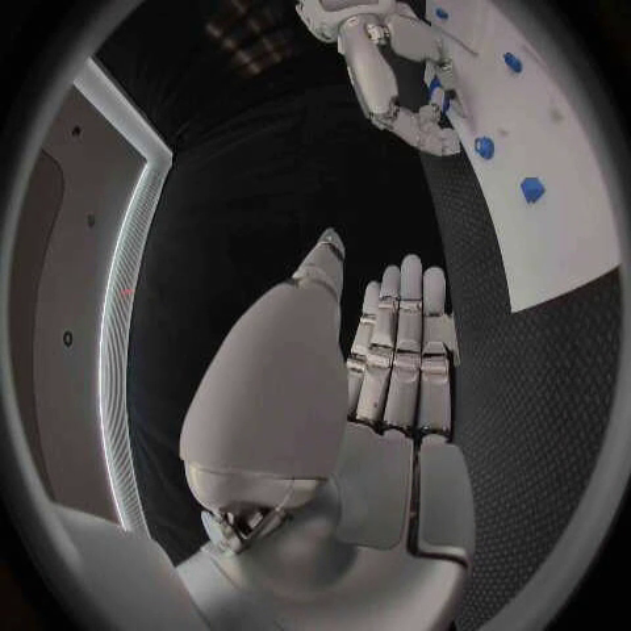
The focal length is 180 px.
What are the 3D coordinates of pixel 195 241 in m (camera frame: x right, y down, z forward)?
(-0.723, -0.348, 0.866)

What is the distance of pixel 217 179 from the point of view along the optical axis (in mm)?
906

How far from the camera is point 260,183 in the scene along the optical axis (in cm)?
82.9

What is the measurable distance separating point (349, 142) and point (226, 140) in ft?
2.98

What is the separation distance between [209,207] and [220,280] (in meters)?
0.43

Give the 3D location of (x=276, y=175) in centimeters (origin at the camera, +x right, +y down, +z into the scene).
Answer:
(-22.0, -58.8, 81.5)

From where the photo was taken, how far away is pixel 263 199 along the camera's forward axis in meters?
0.81

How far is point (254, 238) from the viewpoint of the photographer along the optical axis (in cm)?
79.3

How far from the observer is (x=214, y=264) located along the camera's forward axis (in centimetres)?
81.7

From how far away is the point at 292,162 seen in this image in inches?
31.73

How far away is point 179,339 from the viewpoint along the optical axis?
79.8 centimetres

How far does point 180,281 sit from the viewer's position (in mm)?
845

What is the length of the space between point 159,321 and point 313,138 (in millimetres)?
1246

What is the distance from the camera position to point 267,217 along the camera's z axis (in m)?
0.79

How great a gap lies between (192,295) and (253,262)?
39.2cm

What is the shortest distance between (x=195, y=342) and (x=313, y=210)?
77.8 centimetres

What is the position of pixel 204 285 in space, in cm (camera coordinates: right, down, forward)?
(-59.3, -12.2, 81.3)

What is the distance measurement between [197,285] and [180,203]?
2.080ft
